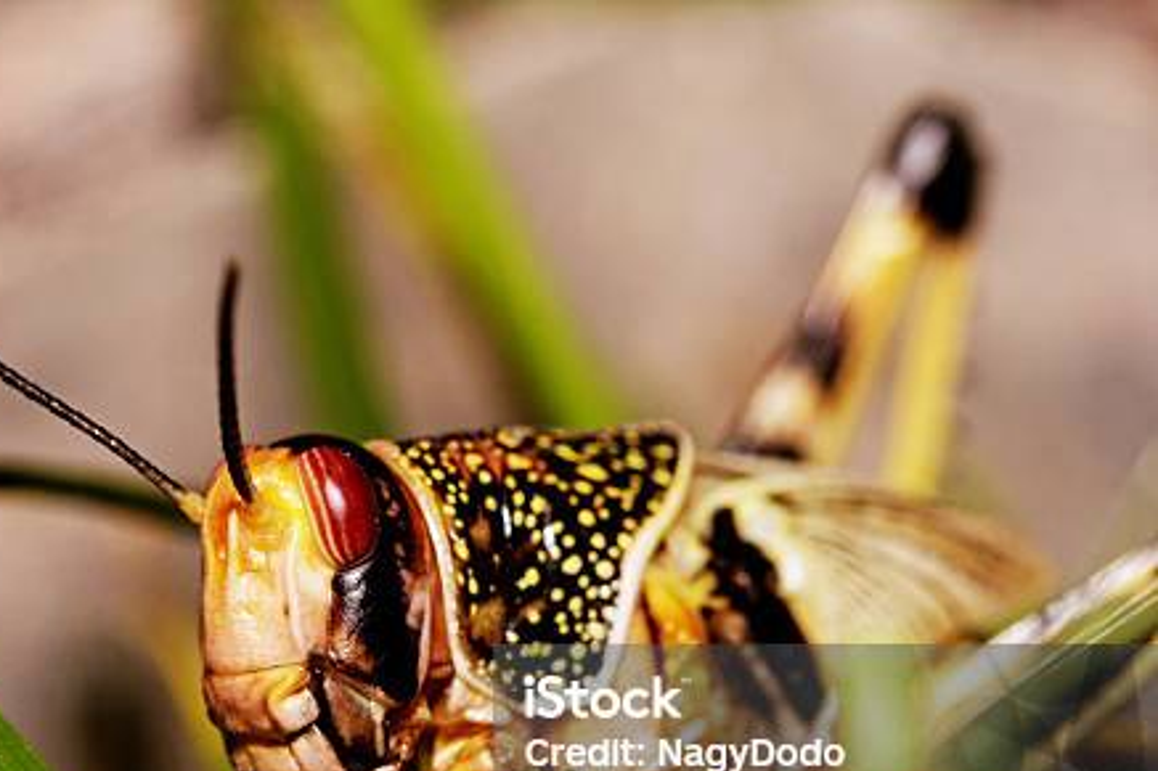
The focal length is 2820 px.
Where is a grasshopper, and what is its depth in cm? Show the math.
Position in the image: (573, 560)
Edges: (213, 687), (944, 422)
Span in pixels = √((944 - 213)² + (687 - 422)²) = 778 px
Actual span ≈ 1.8 cm
Depth = focal length · actual span / span in pixels = 2820 · 1.8 / 778 = 6.5 cm
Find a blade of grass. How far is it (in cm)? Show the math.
Position in the image: (314, 255)
Edges: (245, 6), (356, 435)
Span in pixels = √((356 - 245)² + (435 - 6)²) = 443 px
Actual span ≈ 1.4 cm
Depth = focal length · actual span / span in pixels = 2820 · 1.4 / 443 = 8.9 cm
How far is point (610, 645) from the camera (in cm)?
6.7
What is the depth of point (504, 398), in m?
0.098
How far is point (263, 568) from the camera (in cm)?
6.0
